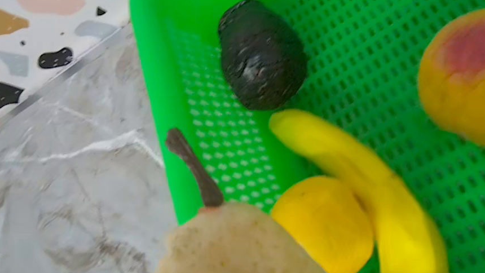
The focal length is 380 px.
Since the dark avocado won't move, the banana must go to the left in the image to meet it.
In image terms, the vertical direction the dark avocado must move to reach the banana is down.
